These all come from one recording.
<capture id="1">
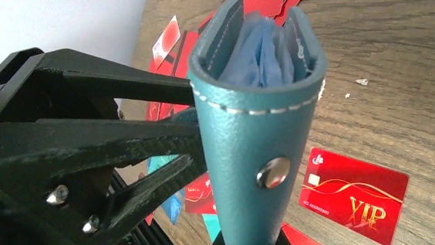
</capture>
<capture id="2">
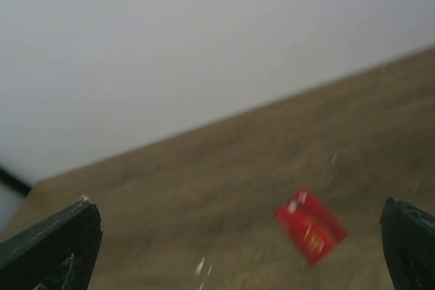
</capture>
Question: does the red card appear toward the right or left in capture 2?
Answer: right

